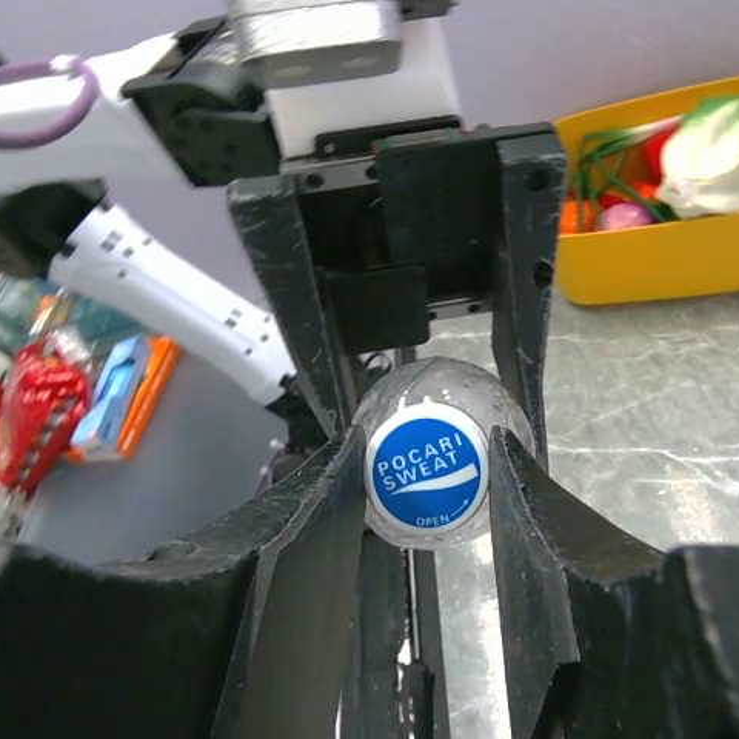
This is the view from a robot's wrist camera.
Q: What depth would a depth sensor at the camera report for the blue-labelled bottle? [centimeters] A rough figure will do.
A: 14 cm
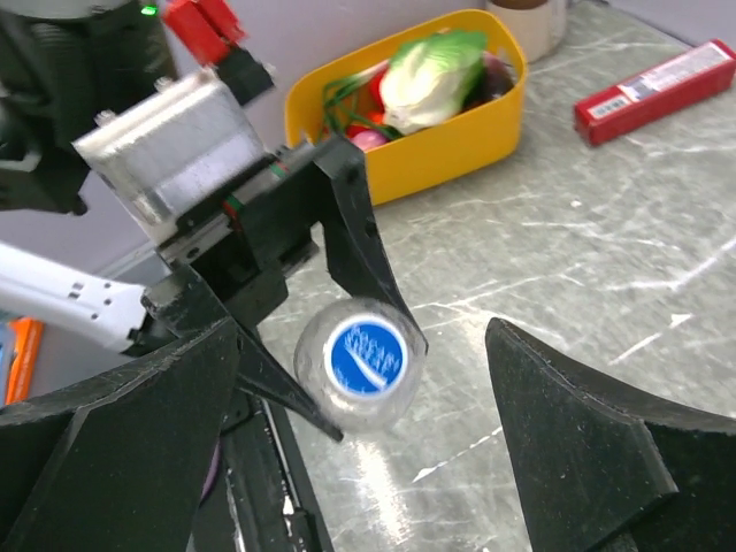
Q: What depth would a depth sensor at the camera report for the bottle at (x=361, y=351)? [centimeters] A rough figure will do.
A: 20 cm
